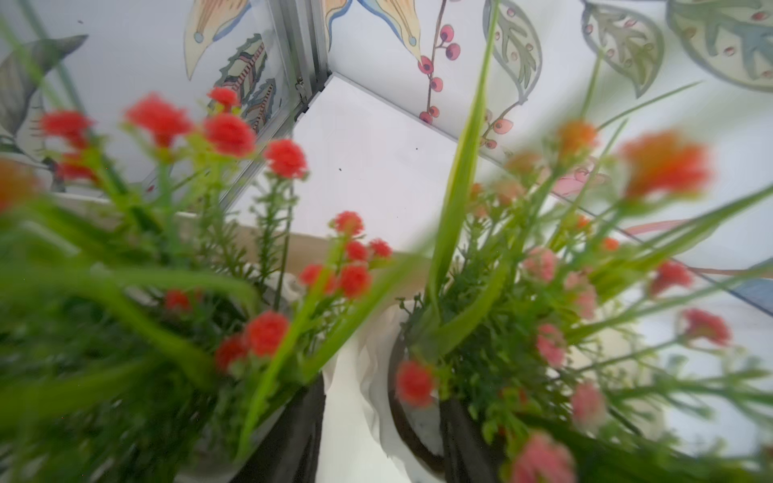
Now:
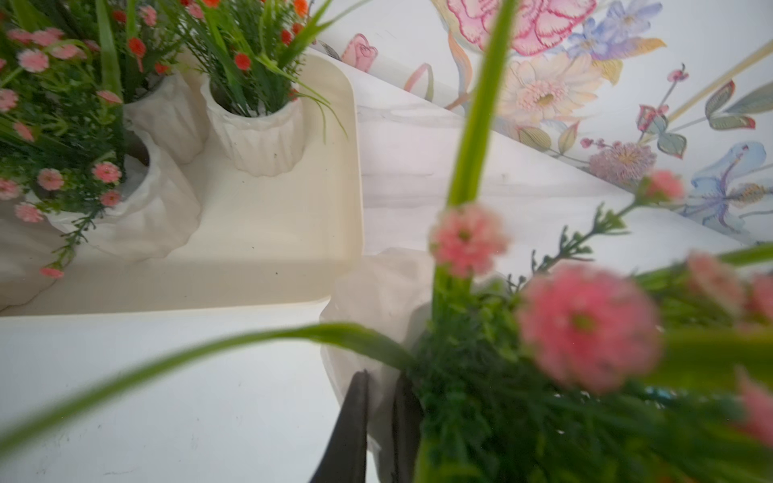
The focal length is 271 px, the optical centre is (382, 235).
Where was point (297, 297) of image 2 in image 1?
out of view
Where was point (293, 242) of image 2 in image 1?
out of view
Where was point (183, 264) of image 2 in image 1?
out of view
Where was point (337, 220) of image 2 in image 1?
out of view
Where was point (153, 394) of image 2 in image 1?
out of view
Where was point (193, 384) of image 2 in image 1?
out of view
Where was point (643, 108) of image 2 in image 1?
out of view
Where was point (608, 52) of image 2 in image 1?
out of view
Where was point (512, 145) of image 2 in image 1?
out of view
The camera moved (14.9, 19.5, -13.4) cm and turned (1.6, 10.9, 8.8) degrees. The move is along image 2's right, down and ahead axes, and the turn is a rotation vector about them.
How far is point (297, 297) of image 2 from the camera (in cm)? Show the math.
Same point in image 1: out of view, so can't triangulate
Depth ≈ 27.6 cm
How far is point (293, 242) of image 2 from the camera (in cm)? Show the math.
Same point in image 1: out of view, so can't triangulate
Depth ≈ 29.4 cm
